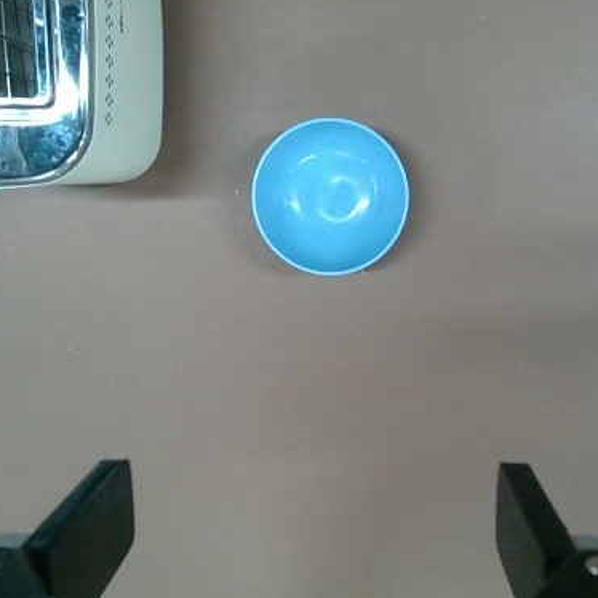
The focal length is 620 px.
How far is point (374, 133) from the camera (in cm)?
52.6
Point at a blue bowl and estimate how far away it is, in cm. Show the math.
Location: (328, 183)
Opposite edges: (253, 196), (408, 196)
Size in pixels = 408 − 253 = 155 px
Actual size ≈ 13.6 cm
Depth = focal length × actual size ÷ size in pixels = 620 × 13.6 ÷ 155 = 54.4 cm
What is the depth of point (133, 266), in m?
0.60
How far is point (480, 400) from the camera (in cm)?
61.4
